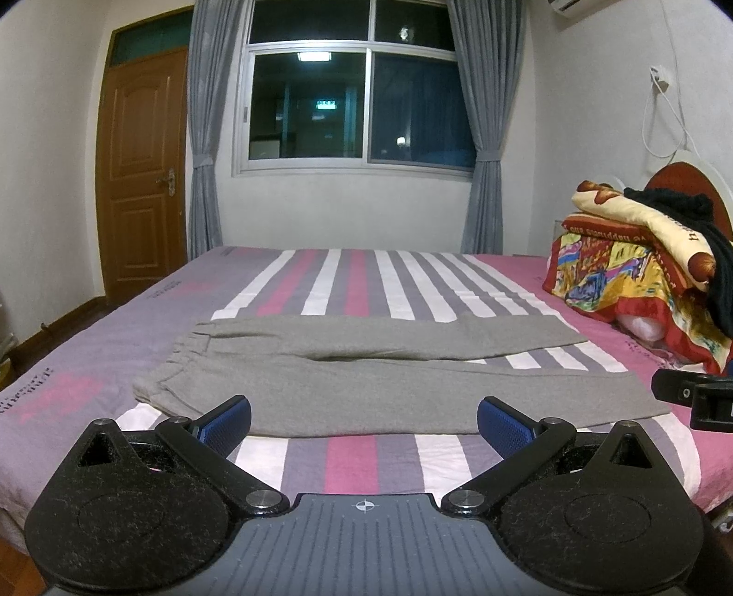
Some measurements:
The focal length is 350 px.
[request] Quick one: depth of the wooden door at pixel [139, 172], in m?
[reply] 1.859
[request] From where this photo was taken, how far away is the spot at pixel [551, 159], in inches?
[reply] 79.1
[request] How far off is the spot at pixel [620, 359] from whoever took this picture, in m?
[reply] 0.625
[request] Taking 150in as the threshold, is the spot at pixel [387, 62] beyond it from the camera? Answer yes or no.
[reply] No.
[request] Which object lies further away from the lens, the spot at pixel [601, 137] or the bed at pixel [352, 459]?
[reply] spot at pixel [601, 137]
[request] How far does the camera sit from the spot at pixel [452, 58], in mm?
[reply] 2005
